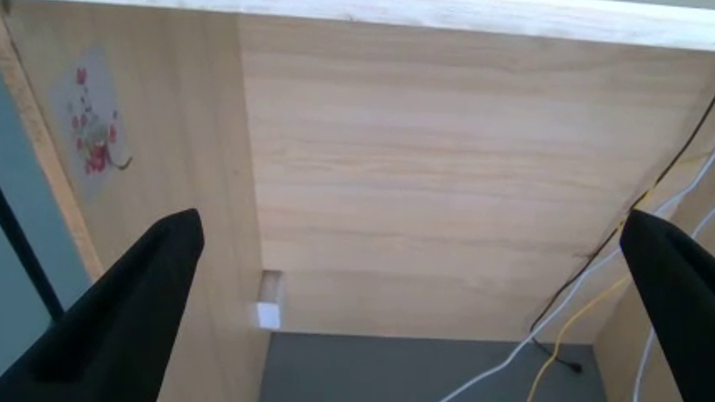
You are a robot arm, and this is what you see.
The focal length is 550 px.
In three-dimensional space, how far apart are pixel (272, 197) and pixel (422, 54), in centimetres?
33.8 cm
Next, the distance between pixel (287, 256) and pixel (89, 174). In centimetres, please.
69.4 cm
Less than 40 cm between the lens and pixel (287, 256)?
no
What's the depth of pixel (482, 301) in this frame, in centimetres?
111.3 cm
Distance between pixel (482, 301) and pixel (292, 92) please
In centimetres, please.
57.0 cm
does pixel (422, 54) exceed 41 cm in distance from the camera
yes
